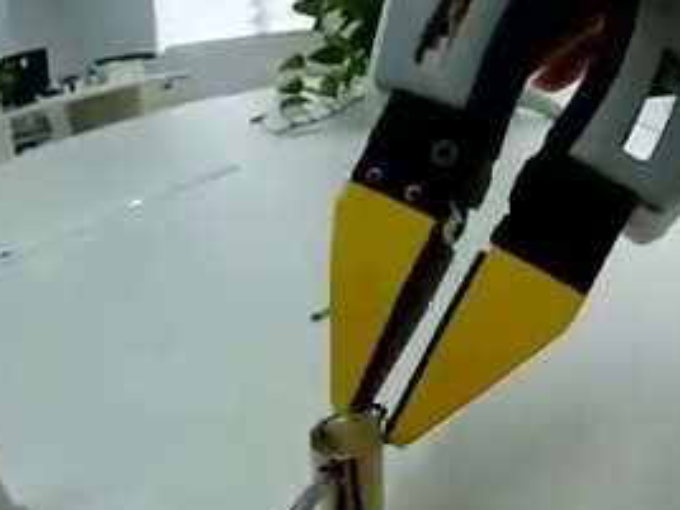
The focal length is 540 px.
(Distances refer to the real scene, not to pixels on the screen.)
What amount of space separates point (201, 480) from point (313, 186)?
13.28 inches

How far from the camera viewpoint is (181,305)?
279 millimetres

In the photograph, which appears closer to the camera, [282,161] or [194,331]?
[194,331]

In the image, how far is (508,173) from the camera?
503 millimetres

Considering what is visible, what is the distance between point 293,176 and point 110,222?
6.93 inches

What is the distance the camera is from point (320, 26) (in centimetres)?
75.7

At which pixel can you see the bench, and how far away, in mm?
[130, 295], 294 mm

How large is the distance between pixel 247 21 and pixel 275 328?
3.503 m

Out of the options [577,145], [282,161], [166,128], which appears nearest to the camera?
[577,145]

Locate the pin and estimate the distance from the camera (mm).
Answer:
(353, 506), 98 mm

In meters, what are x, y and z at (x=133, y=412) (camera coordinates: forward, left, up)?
(0.197, 0.083, -0.061)

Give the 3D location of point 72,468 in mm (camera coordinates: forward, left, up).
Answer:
(167, 99, -75)

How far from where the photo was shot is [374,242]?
0.342 ft

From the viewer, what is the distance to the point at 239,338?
0.245 meters

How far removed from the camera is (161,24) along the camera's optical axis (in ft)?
12.553

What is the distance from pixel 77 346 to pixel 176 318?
0.054 m

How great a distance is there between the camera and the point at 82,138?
939 mm

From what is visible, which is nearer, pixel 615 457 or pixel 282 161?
pixel 615 457

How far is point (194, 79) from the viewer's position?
3728 mm
